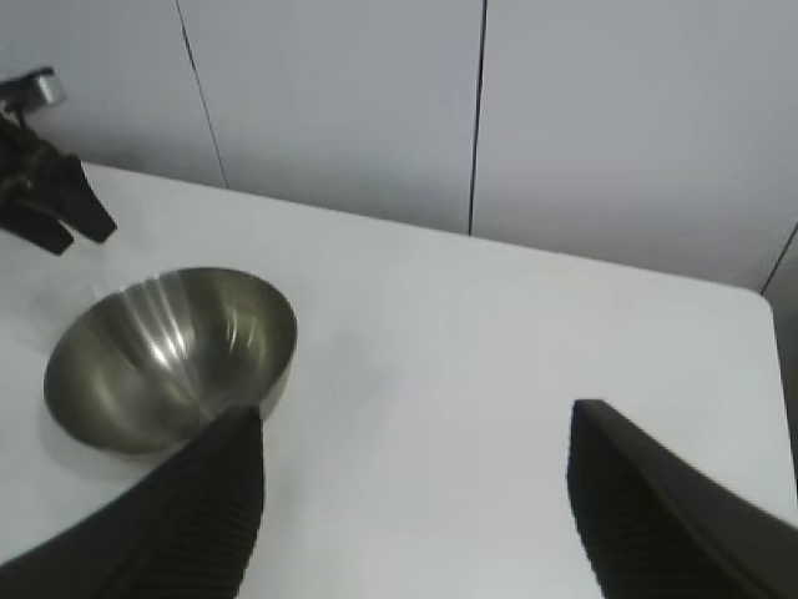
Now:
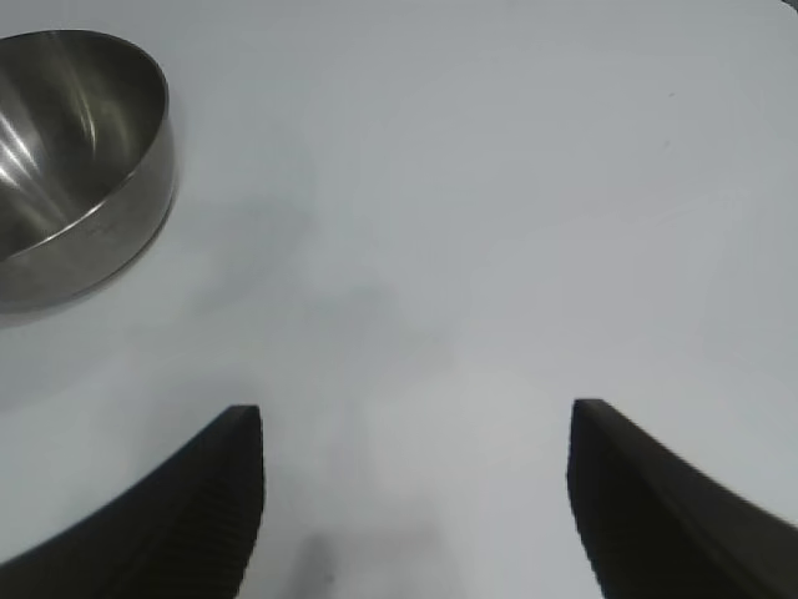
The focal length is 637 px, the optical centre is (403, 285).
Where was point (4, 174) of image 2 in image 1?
[162, 358]
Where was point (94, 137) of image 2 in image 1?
[233, 338]
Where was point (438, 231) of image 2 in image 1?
[472, 451]
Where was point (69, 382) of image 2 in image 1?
hidden
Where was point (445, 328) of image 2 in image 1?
[469, 534]
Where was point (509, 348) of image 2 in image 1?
[515, 559]
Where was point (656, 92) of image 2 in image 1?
[651, 359]
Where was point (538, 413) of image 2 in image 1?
out of view
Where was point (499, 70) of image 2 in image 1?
[532, 321]
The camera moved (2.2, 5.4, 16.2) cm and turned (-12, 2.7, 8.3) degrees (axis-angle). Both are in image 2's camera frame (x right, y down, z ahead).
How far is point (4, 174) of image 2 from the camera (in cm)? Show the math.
In image 1: (162, 358)
Lens distortion: small
Without the rotation = (162, 358) rotated by (12, -2.7, -8.3) degrees = (133, 261)
Parallax in x = 133 - 4 = 129 px
Pixels from centre = 133 - 403 = -270 px
Depth = (focal length × move right - pixels from centre × move ahead) / parallax = (637 × 2.2 - (-270) × 16.2) / 129 = (1401.4 - (-4374)) / 129 = 5775.4 / 129 = 44.8 cm
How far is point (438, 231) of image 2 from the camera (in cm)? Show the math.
In image 1: (472, 451)
Lens distortion: small
Without the rotation = (472, 451) rotated by (12, -2.7, -8.3) degrees = (453, 305)
Parallax in y = 305 - 231 = 74 px
Pixels from centre = 305 - 285 = 20 px
Depth = (focal length × move down - pixels from centre × move ahead) / parallax = (637 × 5.4 - 20 × 16.2) / 74 = (3439.8 - 324) / 74 = 3115.8 / 74 = 42.1 cm
